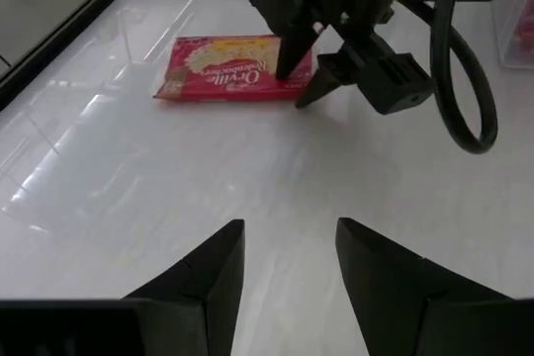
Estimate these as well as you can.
> Please estimate the fingertips' distance from the red popcorn bag located at (222, 67). I need it in cm. Just the number.
26.9
